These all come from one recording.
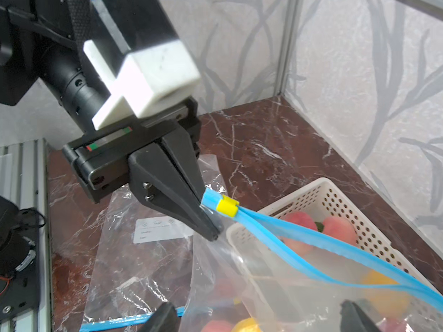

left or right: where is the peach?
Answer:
Right.
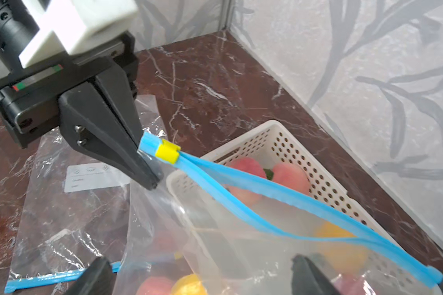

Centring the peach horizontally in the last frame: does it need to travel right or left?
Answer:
Left.
